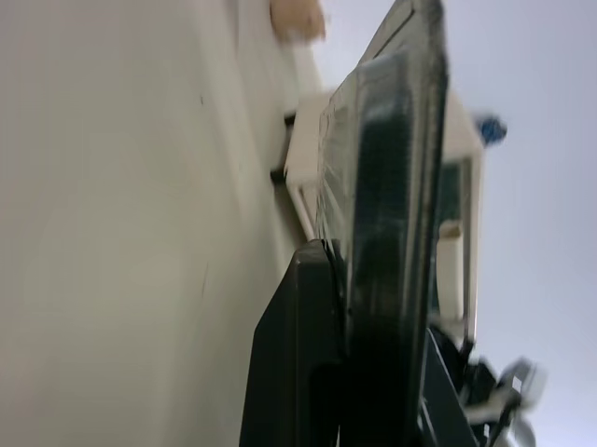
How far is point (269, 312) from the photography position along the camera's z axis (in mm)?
67

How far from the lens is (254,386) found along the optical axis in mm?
60

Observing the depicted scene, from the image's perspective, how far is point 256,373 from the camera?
6.1cm
